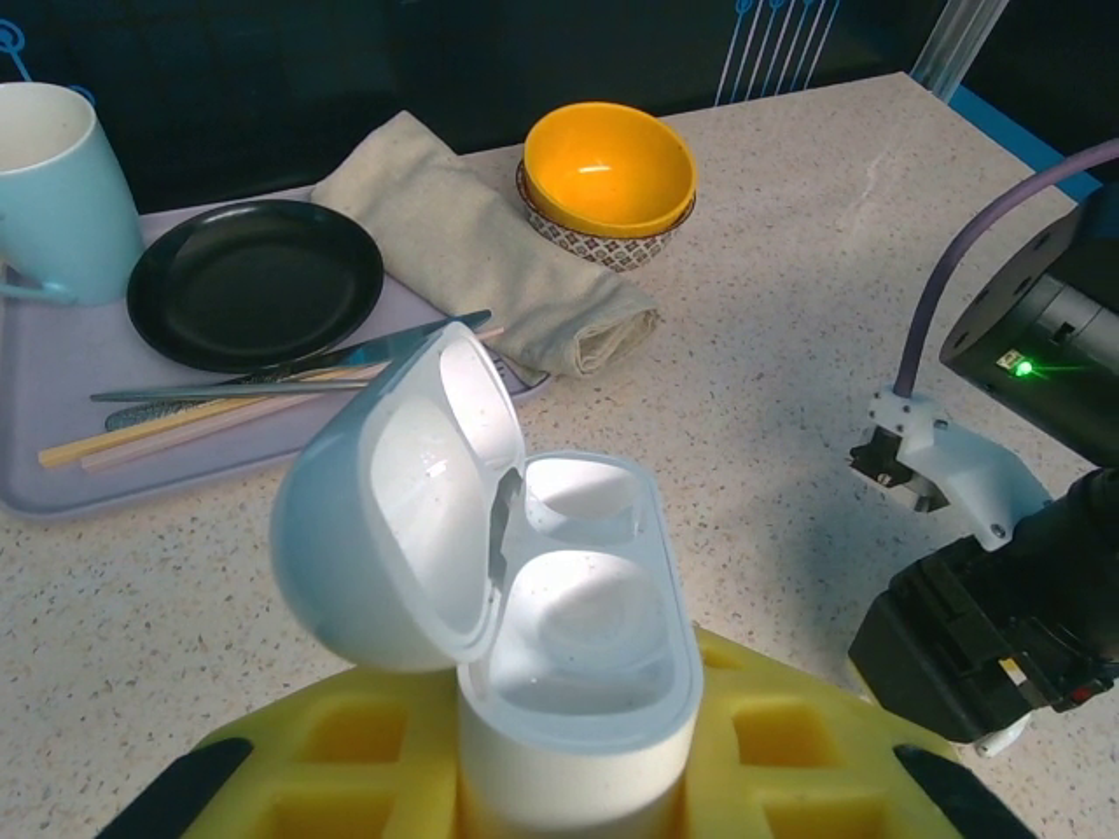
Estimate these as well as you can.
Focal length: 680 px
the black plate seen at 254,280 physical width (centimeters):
14.9
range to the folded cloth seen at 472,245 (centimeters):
44.7
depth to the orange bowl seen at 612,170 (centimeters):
47.4
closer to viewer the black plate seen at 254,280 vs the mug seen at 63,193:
mug
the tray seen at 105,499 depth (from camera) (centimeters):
34.5
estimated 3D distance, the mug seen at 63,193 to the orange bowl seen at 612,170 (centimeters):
32.5
